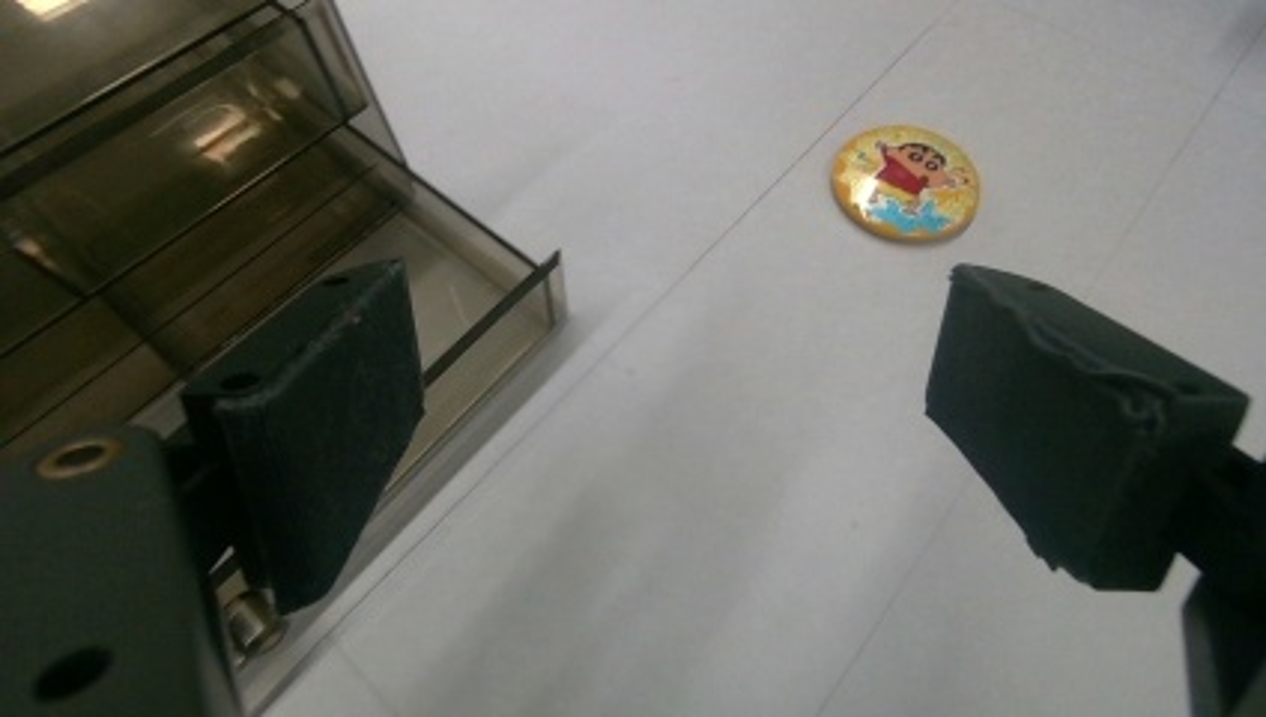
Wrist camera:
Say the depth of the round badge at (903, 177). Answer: About 19.9 centimeters.
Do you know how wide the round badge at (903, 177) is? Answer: About 4.4 centimeters.
